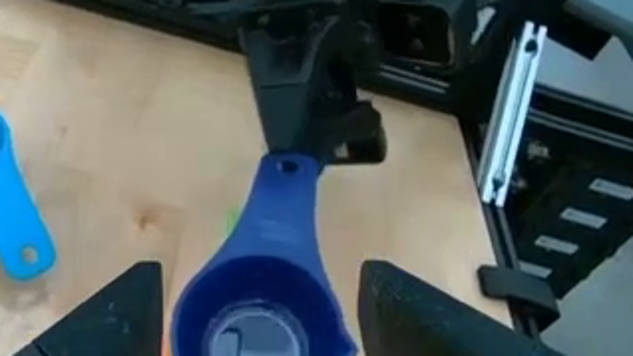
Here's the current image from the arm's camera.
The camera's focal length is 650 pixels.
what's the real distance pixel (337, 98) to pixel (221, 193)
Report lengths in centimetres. My estimate is 11.4 cm.
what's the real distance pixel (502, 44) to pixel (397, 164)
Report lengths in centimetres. My estimate is 13.8 cm.
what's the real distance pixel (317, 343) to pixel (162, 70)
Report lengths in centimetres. My estimate is 29.5 cm.
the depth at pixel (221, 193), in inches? Depth: 17.5 in.
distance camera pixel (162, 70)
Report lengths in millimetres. Its depth is about 520 mm.
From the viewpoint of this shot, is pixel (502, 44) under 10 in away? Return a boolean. false
